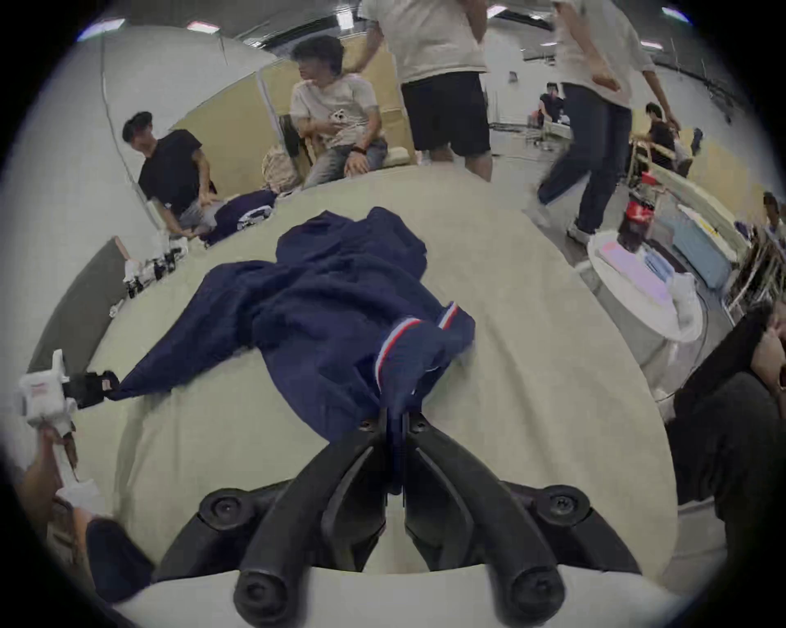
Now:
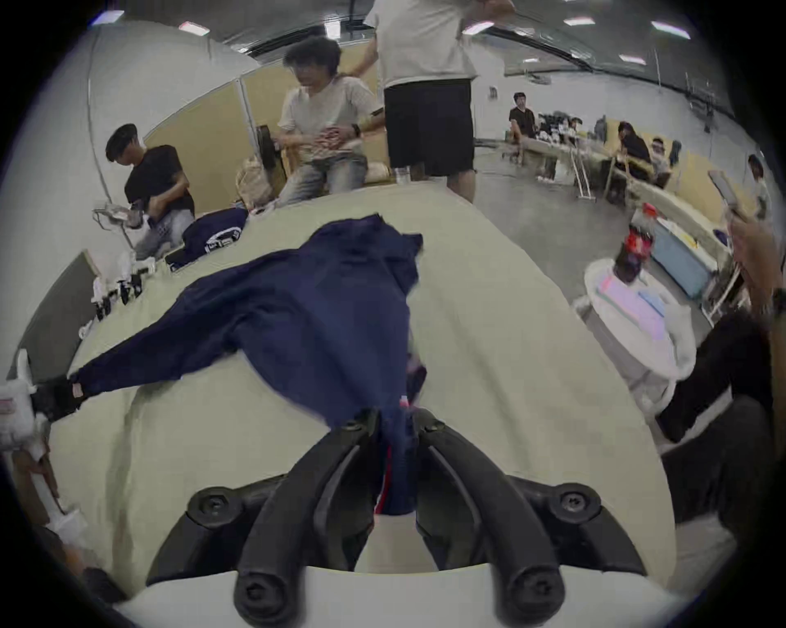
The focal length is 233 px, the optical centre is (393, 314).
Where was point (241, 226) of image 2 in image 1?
[271, 205]
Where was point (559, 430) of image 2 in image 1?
[545, 360]
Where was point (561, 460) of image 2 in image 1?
[547, 386]
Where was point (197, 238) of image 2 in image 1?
[228, 219]
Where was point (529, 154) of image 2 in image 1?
[552, 139]
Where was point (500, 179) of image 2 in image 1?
[524, 163]
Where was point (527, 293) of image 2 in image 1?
[525, 250]
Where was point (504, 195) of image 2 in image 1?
[526, 178]
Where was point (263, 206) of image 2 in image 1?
[290, 189]
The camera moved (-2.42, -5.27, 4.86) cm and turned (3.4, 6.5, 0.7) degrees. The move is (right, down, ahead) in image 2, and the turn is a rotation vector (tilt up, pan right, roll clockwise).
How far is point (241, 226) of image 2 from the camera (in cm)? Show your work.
In image 1: (271, 205)
Lens distortion: too large to triangulate
Estimated depth ≈ 64.5 cm
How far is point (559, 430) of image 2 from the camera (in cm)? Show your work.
In image 1: (545, 360)
Lens distortion: too large to triangulate
Estimated depth ≈ 16.5 cm
